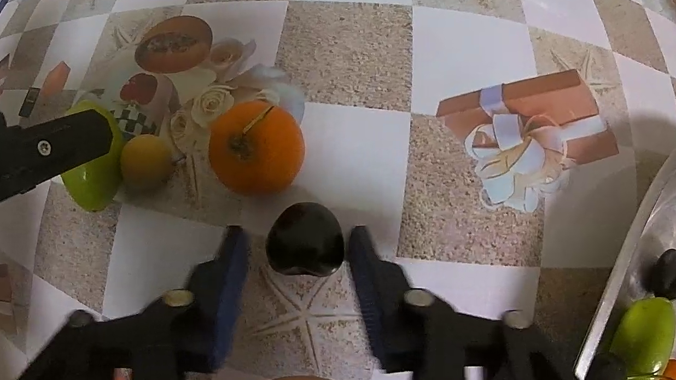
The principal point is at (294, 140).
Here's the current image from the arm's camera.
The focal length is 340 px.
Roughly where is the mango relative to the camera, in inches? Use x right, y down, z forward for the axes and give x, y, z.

-3.5, 0.6, 5.2

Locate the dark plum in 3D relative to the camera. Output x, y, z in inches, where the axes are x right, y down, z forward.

0.2, 1.3, 4.4

